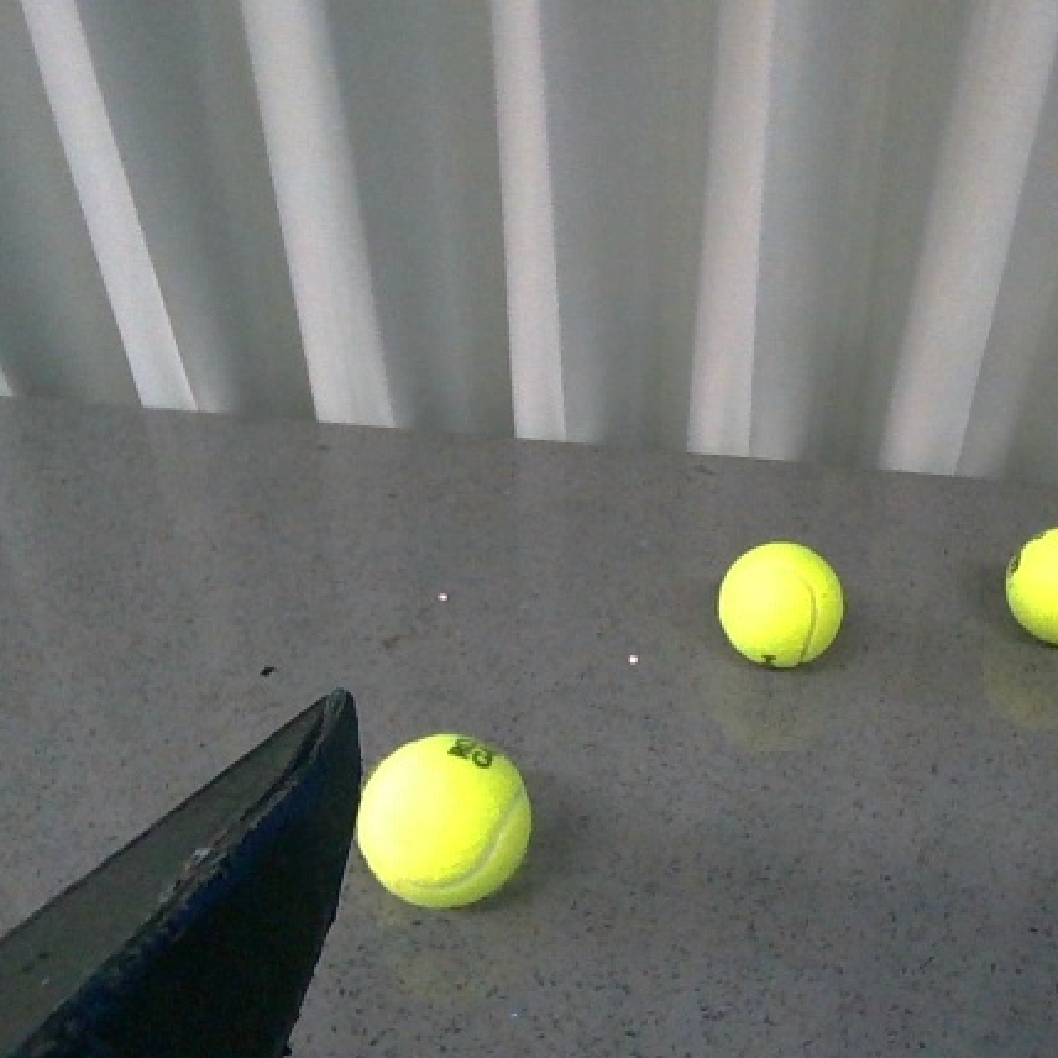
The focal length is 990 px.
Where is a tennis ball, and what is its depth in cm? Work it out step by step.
Location: (446, 824)
Edges: (444, 732), (444, 908)
Size in pixels = 908 − 732 = 176 px
Real size ≈ 6.6 cm
Distance = focal length × real size / size in pixels = 990 × 6.6 / 176 = 37.1 cm
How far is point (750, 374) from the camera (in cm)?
70.9
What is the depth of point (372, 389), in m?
0.75
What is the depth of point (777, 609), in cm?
50.8
